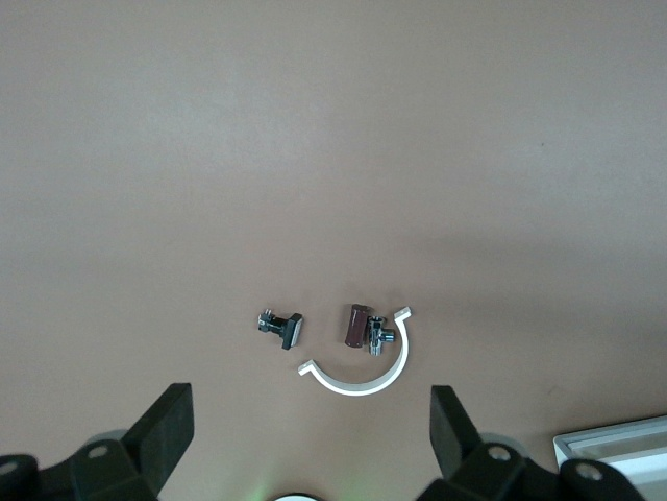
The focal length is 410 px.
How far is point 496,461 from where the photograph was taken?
0.102 m

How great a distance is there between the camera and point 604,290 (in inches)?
23.92

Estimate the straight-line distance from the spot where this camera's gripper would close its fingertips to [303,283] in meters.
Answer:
0.463

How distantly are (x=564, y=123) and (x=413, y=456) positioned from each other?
0.567 metres

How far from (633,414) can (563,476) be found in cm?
71.9

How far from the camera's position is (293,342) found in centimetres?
62.2

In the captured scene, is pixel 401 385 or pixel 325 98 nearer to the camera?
pixel 325 98

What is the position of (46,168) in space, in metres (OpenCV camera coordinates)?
(-0.441, -0.131, 0.607)

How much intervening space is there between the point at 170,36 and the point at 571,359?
77.0cm

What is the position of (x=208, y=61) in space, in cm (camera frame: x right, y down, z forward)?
(-18.1, -27.5, 56.9)

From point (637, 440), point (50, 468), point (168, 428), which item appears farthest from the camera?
point (637, 440)

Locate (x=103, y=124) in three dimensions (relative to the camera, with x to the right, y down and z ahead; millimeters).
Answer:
(-344, -192, 591)

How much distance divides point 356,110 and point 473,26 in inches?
7.55

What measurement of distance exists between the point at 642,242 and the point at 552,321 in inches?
6.77

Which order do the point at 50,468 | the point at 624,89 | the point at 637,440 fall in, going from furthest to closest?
the point at 637,440 → the point at 624,89 → the point at 50,468

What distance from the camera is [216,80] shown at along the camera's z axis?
0.574 meters

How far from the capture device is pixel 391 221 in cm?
60.1

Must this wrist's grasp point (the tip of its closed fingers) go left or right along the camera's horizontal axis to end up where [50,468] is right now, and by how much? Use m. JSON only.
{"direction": "left", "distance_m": 0.065}

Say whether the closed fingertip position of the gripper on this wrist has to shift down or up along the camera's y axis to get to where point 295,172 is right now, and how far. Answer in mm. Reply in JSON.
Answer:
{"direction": "up", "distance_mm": 183}

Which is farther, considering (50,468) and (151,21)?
(151,21)

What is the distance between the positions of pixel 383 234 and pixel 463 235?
119 mm

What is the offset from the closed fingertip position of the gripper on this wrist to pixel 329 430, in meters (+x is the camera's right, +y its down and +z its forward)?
(-0.001, 0.230, 0.506)

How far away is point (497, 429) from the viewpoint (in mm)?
658

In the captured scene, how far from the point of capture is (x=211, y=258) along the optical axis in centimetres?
62.4

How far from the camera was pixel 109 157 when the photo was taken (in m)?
0.600

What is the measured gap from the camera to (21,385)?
0.678m
